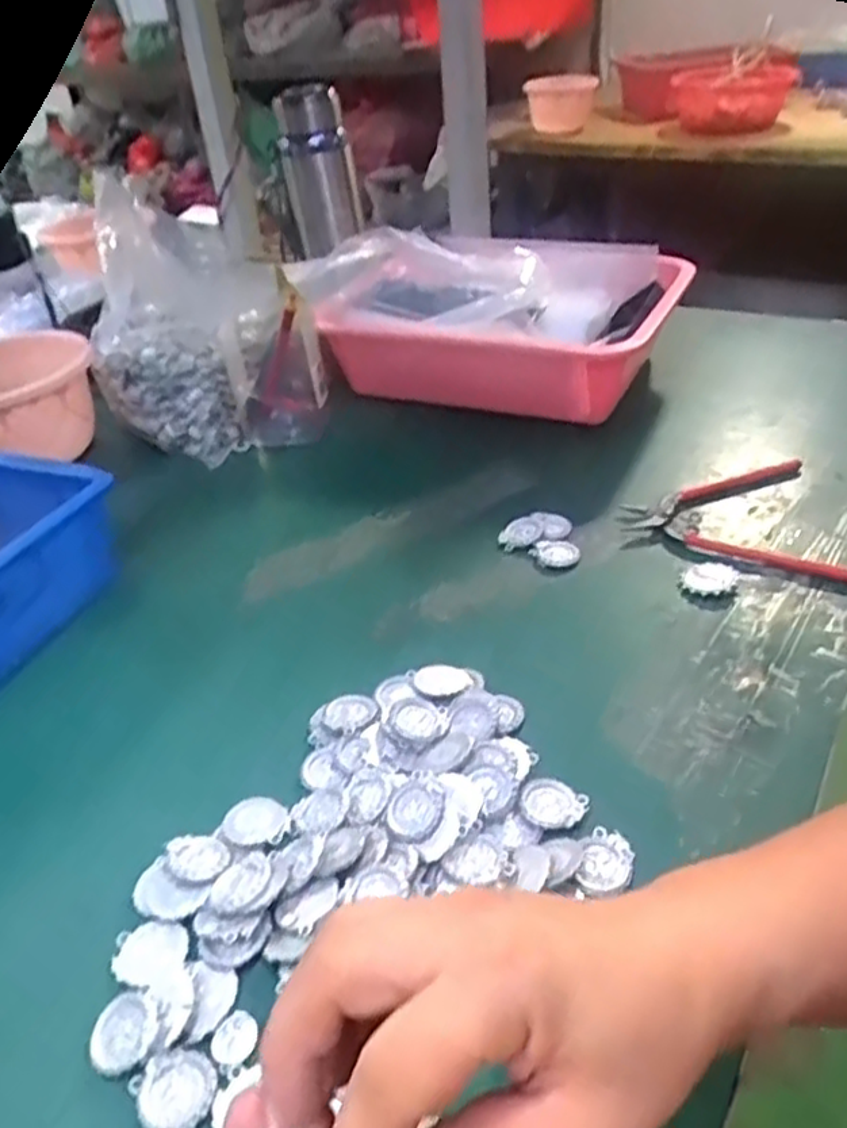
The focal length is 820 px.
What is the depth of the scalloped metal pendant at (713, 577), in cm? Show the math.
Endpoints: (679, 581), (739, 578)
True size ≈ 3.7 cm
Apparent size = √((739 - 679)² + (581 - 578)²) = 60 px
Depth = focal length · true size / apparent size = 820 · 3.7 / 60 = 50.6 cm
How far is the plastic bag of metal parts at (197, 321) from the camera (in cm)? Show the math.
Endpoints: (99, 174), (215, 468)
True size ≈ 27.0 cm
Apparent size = √((215 - 99)² + (468 - 174)²) = 316 px
Depth = focal length · true size / apparent size = 820 · 27.0 / 316 = 70.1 cm
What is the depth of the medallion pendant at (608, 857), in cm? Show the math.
Endpoints: (599, 826), (599, 897)
True size ≈ 3.1 cm
Apparent size = 897 - 826 = 71 px
Depth = focal length · true size / apparent size = 820 · 3.1 / 71 = 35.8 cm
